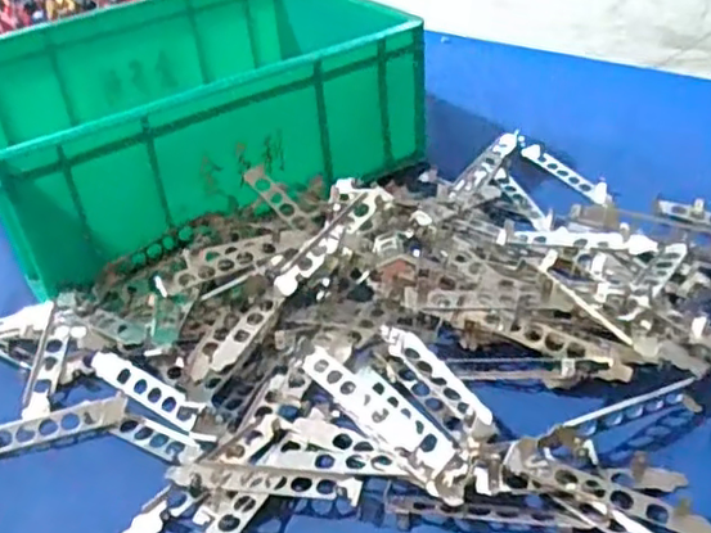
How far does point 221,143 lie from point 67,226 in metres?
0.14

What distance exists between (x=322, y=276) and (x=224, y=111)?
17.2 cm

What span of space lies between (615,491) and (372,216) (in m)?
0.27

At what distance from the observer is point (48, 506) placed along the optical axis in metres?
0.50

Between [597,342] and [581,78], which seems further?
[581,78]

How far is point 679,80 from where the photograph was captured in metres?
0.95

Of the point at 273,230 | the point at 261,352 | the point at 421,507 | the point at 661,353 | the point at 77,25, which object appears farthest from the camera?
the point at 77,25

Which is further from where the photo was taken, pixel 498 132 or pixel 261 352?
pixel 498 132

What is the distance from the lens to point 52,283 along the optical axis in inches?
26.27

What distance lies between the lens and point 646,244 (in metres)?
0.59

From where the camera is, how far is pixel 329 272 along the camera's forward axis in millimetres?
617

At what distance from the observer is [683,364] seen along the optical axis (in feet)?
1.71

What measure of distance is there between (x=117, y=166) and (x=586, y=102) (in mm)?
530

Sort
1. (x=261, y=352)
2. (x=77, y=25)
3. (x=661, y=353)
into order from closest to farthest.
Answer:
(x=661, y=353) → (x=261, y=352) → (x=77, y=25)

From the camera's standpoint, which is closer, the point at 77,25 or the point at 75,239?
the point at 75,239

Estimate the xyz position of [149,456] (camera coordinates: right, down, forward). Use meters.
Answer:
(-0.132, 0.122, 0.512)

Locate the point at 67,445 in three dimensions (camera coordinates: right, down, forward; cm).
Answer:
(-19.3, 11.9, 53.4)

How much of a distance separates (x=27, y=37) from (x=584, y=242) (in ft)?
1.88

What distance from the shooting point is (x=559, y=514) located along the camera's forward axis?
0.44 metres

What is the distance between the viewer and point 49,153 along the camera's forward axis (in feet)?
1.97

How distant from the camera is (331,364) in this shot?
1.798ft

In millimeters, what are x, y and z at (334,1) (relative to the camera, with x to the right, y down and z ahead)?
(-22, -282, 854)

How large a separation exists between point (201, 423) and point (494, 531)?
198 mm
